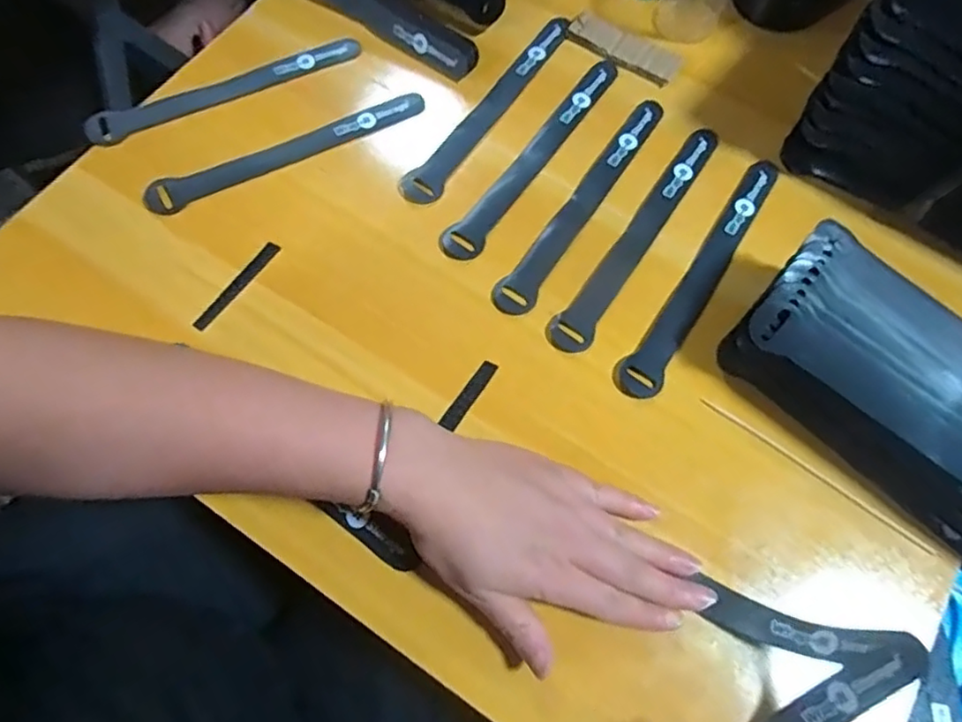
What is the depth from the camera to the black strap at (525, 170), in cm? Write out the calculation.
Edge pixels: (616, 71), (448, 257)
True size across the view ≈ 17.6 cm
Size in pixels = √((616 − 448)² + (257 − 71)²) = 251 px
Focal length ≈ 620 px
Depth = focal length × true size / size in pixels = 620 × 17.6 / 251 = 43.5 cm
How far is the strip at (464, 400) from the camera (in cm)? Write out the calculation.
Edge pixels: (493, 363), (444, 428)
True size across the view ≈ 4.8 cm
Size in pixels = √((493 − 444)² + (428 − 363)²) = 81 px
Depth = focal length × true size / size in pixels = 620 × 4.8 / 81 = 36.7 cm
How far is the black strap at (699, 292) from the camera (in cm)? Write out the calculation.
Edge pixels: (777, 169), (626, 395)
True size across the view ≈ 17.4 cm
Size in pixels = √((777 − 626)² + (395 − 169)²) = 272 px
Depth = focal length × true size / size in pixels = 620 × 17.4 / 272 = 39.7 cm
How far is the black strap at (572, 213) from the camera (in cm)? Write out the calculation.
Edge pixels: (661, 109), (501, 312)
True size across the view ≈ 17.2 cm
Size in pixels = √((661 − 501)² + (312 − 109)²) = 258 px
Depth = focal length × true size / size in pixels = 620 × 17.2 / 258 = 41.3 cm
